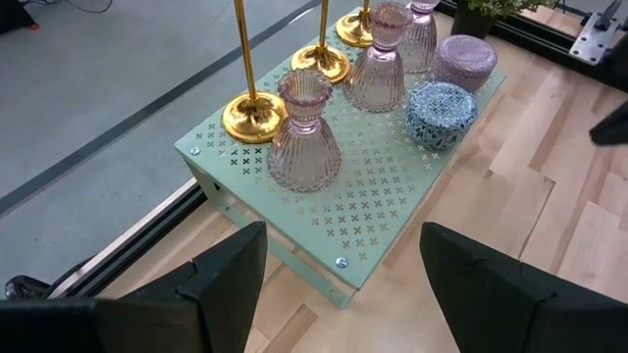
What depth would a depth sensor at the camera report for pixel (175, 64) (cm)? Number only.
179.0
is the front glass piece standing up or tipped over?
it's standing upright.
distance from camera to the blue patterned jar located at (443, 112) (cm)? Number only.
28.6
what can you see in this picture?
ribbed pink glass pieces, gold stands, two round patterned containers, a small table, a plant and black gripper fingers
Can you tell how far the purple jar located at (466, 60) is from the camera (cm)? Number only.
32.4
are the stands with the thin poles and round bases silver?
no, those stands are gold.
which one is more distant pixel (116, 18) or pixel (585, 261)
pixel (116, 18)
